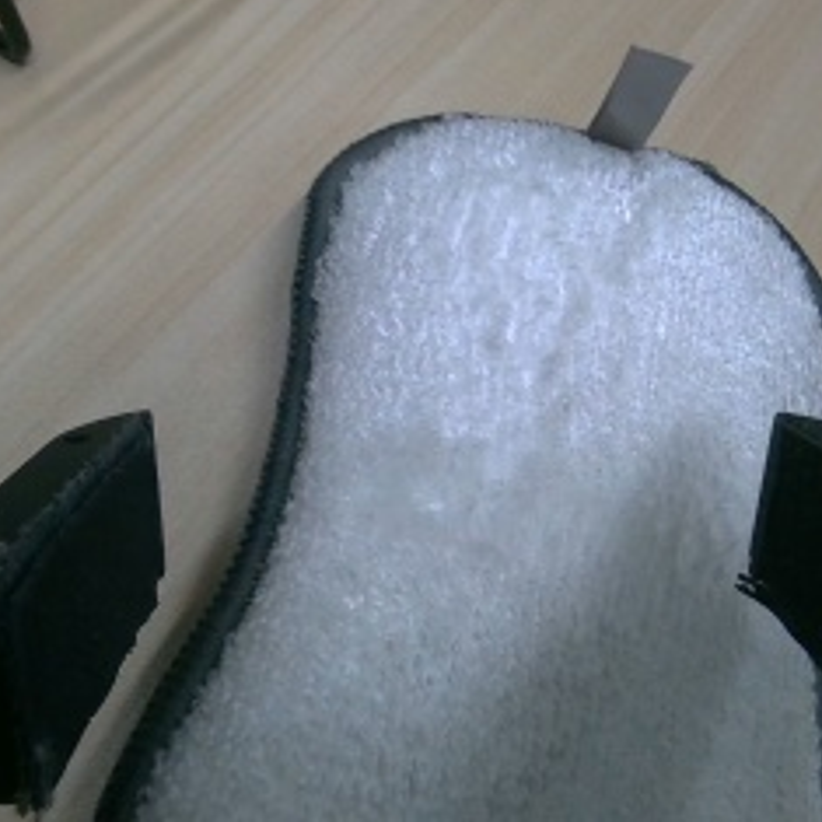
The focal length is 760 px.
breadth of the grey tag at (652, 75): 1.1 cm
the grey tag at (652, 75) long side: 1.8 cm
